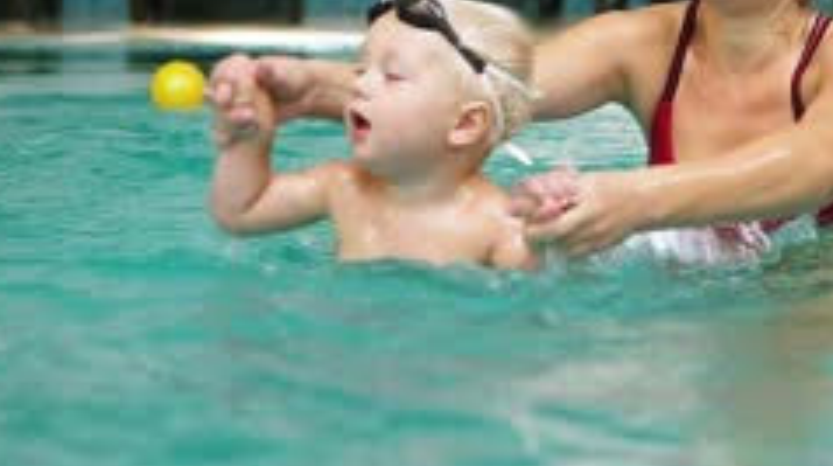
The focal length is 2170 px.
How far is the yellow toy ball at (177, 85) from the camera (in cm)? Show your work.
Edge pixels: (149, 85), (205, 85)
True size ~ 8.7 cm
Size in pixels = 205 - 149 = 56 px
Depth = focal length * true size / size in pixels = 2170 * 8.7 / 56 = 337.1 cm
